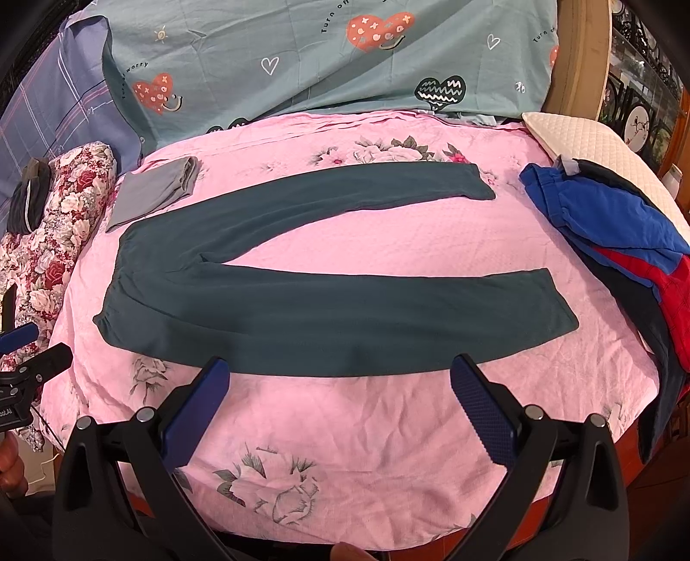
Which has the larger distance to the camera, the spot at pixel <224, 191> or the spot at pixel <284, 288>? the spot at pixel <224, 191>
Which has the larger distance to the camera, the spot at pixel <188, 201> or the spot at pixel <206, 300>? the spot at pixel <188, 201>
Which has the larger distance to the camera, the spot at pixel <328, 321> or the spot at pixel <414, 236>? the spot at pixel <414, 236>
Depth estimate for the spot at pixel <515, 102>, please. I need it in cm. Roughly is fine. ~50 cm
